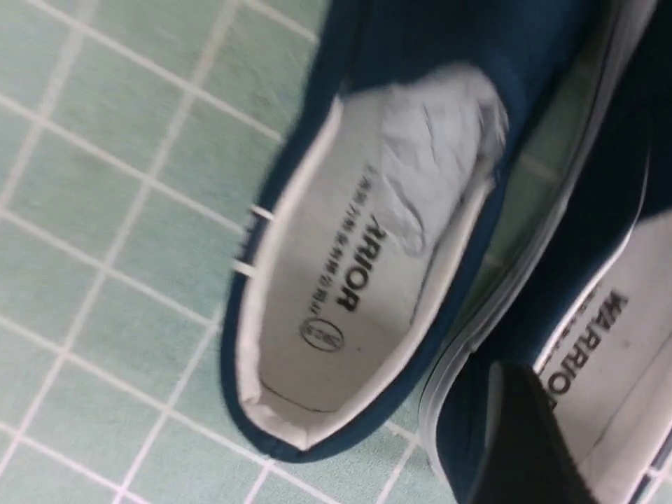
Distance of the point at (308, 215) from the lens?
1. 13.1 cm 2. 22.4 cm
2.
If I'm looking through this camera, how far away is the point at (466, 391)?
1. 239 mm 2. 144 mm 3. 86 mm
1.
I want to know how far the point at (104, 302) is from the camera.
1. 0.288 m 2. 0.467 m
1.
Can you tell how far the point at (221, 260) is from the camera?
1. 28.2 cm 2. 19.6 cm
1.
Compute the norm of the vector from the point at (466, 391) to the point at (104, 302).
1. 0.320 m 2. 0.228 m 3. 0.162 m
3.
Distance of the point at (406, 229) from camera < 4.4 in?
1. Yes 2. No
2.
